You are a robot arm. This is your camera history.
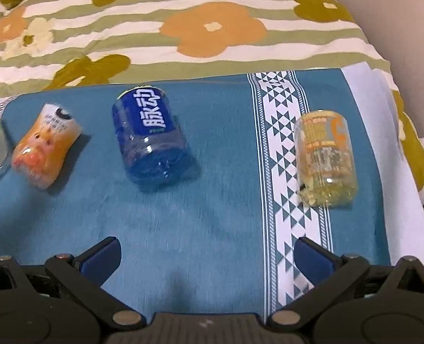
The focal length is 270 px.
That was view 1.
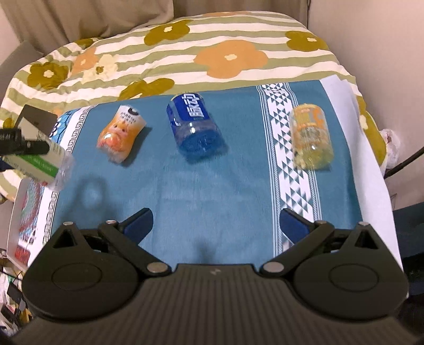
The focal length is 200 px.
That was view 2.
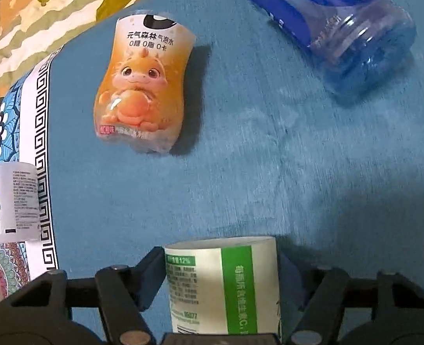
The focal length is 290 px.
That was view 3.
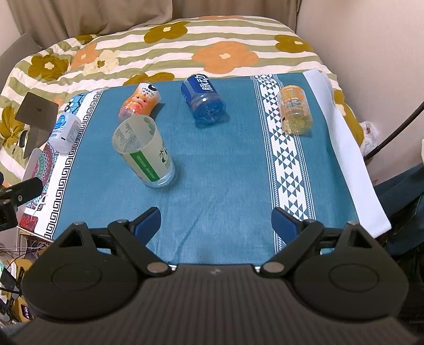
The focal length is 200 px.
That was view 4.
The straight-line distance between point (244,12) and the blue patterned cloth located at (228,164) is 137 cm.
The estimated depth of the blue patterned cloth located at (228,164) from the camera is 33 cm.
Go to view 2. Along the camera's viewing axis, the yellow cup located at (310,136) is 23 cm out.
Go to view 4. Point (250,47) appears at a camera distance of 81 cm.
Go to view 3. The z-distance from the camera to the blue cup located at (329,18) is 12 cm.
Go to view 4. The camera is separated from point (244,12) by 111 cm.
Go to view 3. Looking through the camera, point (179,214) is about 20 cm away.
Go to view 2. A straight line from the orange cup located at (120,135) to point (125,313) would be 29 cm long.
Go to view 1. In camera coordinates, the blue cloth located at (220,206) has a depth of 26 cm.
